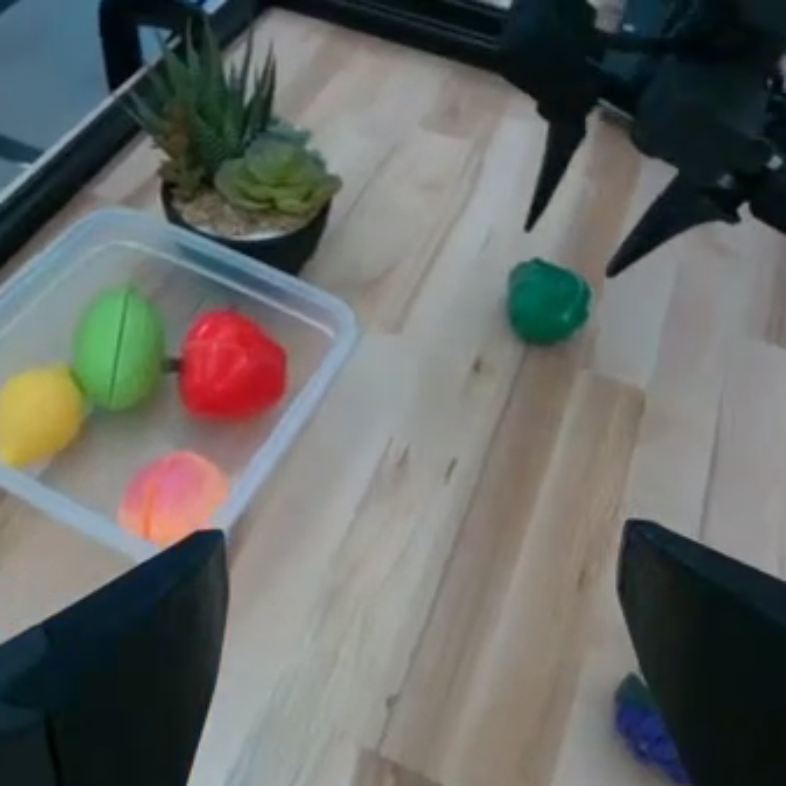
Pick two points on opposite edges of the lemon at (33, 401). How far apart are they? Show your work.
True span ≈ 4.6 cm
Edges: (28, 369), (43, 458)
Span in pixels = √((43 − 28)² + (458 − 369)²) = 90 px
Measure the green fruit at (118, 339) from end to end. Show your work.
True span ≈ 6.8 cm
Edges: (118, 288), (118, 409)
Span in pixels = 409 − 288 = 121 px
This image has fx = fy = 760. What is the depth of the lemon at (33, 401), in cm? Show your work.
Depth = focal length × true span ÷ span in pixels = 760 × 4.6 ÷ 90 = 38.8 cm
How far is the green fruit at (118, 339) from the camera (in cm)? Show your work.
Depth = focal length × true span ÷ span in pixels = 760 × 6.8 ÷ 121 = 42.7 cm
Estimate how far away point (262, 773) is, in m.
0.326
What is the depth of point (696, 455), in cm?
44.4
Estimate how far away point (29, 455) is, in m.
0.375
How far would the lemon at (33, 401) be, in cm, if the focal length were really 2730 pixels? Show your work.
Depth = focal length × true span ÷ span in pixels = 2730 × 4.6 ÷ 90 = 139.5 cm
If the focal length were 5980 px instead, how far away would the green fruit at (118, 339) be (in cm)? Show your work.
Depth = focal length × true span ÷ span in pixels = 5980 × 6.8 ÷ 121 = 336.1 cm
